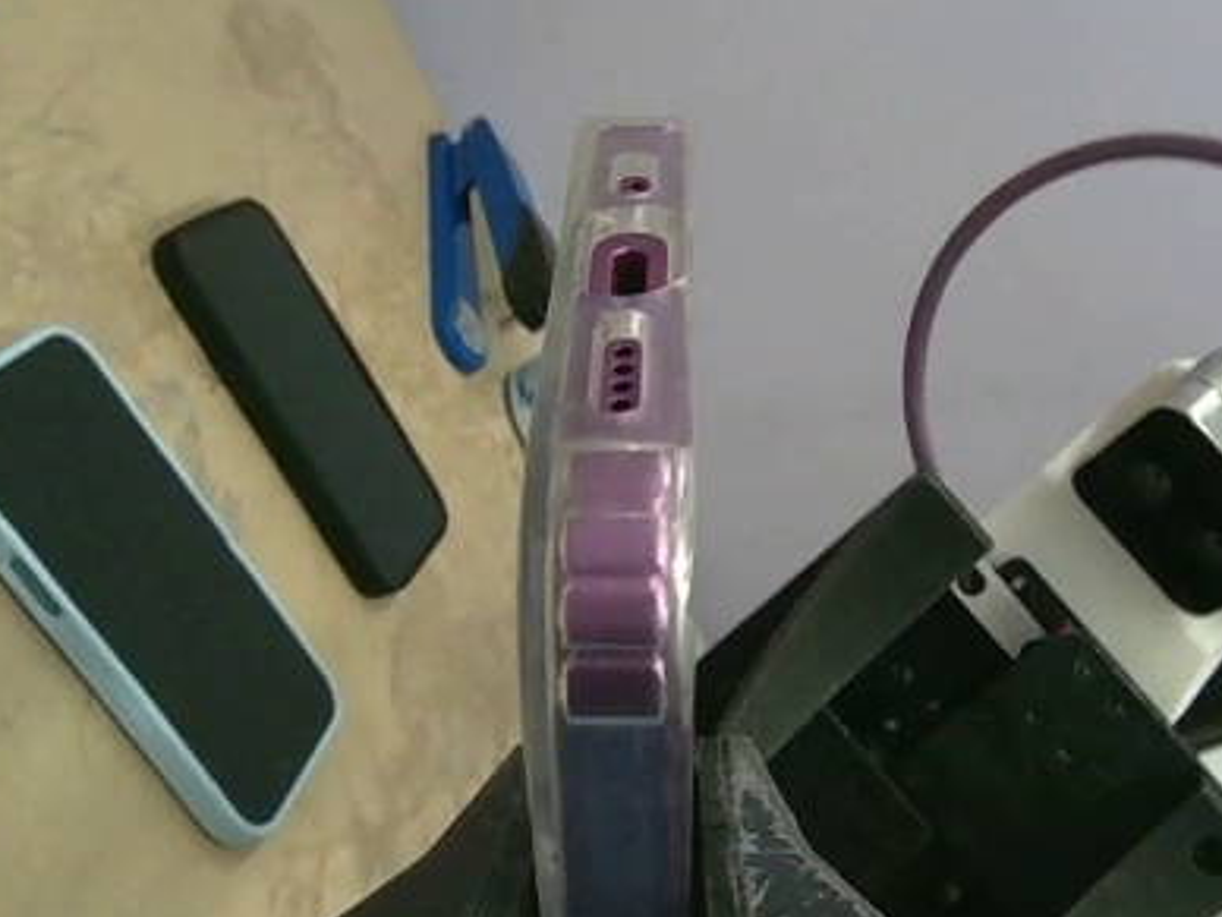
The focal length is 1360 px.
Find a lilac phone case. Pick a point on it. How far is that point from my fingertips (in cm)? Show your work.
Where the fingertips would meet: at (641, 765), depth ≈ 14.8 cm
Lilac phone case: at (606, 587), depth ≈ 8.7 cm
Forward = object depth − fingertip depth = 8.7 − 14.8 = -6.1 cm
Right of the fingertips ≈ 0.1 cm
Down from the fingertips ≈ -2.2 cm
Straight-line distance = √(forward² + right² + down²) = √((-6.1)² + 0.1² + (-2.2)²) = 6.5 cm
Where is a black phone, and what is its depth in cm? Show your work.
Location: (234, 272)
Edges: (199, 219), (415, 575)
Size in the image = √((415 − 199)² + (575 − 219)²) = 416 px
True size ≈ 14.9 cm
Distance = focal length × true size / size in the image = 1360 × 14.9 / 416 = 48.7 cm
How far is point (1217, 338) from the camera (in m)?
0.73
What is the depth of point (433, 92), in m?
0.74
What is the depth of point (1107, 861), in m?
0.27
